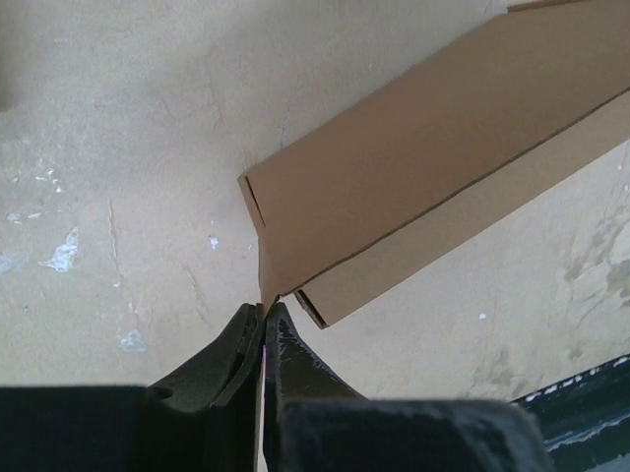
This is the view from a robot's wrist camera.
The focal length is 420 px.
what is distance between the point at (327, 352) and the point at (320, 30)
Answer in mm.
209 mm
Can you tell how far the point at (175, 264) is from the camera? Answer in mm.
254 mm
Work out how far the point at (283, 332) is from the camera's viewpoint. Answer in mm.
108 mm
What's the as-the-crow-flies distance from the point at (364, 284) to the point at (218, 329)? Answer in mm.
137 mm
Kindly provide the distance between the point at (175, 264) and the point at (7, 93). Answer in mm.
125 mm
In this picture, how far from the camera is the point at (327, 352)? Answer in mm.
304 mm
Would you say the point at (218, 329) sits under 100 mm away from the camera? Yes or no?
no
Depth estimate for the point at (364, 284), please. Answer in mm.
177 mm
